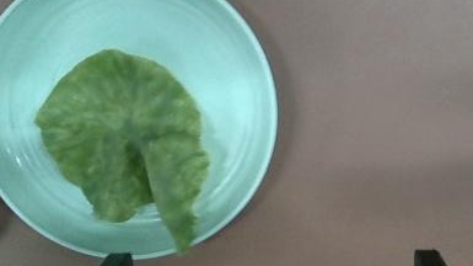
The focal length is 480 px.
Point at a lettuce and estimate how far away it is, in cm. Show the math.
Pixel: (128, 138)
Endpoints: (72, 69), (195, 217)
Size in the image = √((195 − 72)² + (217 − 69)²) = 192 px
Physical size ≈ 12.6 cm
Depth = focal length × physical size / size in the image = 480 × 12.6 / 192 = 31.5 cm
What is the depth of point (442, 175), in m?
0.344
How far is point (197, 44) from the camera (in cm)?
31.9
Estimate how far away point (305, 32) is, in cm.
32.9
